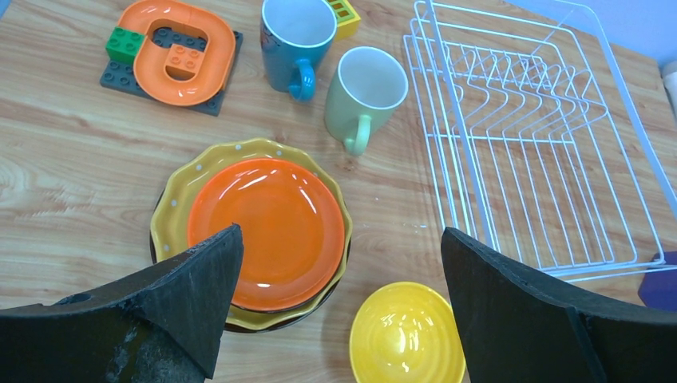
Query: Give me the side offset to the pale green mug @ (x=370, y=84), measured from the fingertips. A rough figure will do. Don't use digits.
Result: Thirty millimetres right
Query: Fingertips to the blue mug @ (x=297, y=20): how far? A rough figure will do. Don't use digits.
Result: Three hundred nineteen millimetres
Query: How far do I shift left or right to line up with the yellow bowl @ (x=405, y=341)? A rough figure will do. Don't use digits.
Result: Sixty-three millimetres right
Query: Which direction and how far sideways to align the fingertips with the orange plate @ (x=264, y=195)? A rough figure will do. Don't use digits.
Result: Eighty-one millimetres left
Query: What's the camera's distance to the orange plate @ (x=264, y=195)? A rough figure will do. Don't use digits.
Result: Three hundred fifty-four millimetres
Query: I want to know how far the yellow bowl @ (x=405, y=341) is from the camera. A rough figure will do. Don't use digits.
Result: Three hundred fifty millimetres
Query: Forward gap along the gripper's axis between gripper tips and the pale green mug @ (x=370, y=84)? A rough figure will do. Don't use digits.
Result: Two hundred eighty millimetres
